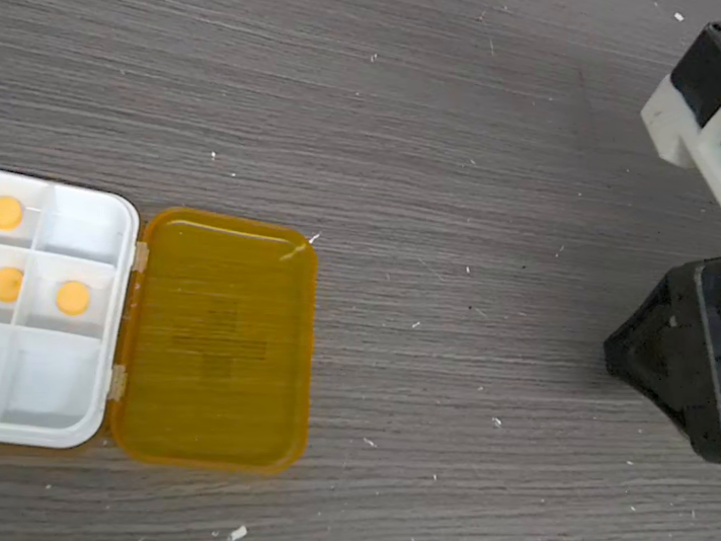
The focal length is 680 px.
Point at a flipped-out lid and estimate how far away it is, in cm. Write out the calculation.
Position in the image: (216, 350)
Endpoints: (204, 466), (228, 215)
Apparent size = √((228 - 204)² + (466 - 215)²) = 252 px
Physical size ≈ 9.8 cm
Depth = focal length · physical size / apparent size = 680 · 9.8 / 252 = 26.4 cm
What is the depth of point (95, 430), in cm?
23.2
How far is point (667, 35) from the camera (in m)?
0.489
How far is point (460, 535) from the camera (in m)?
0.272
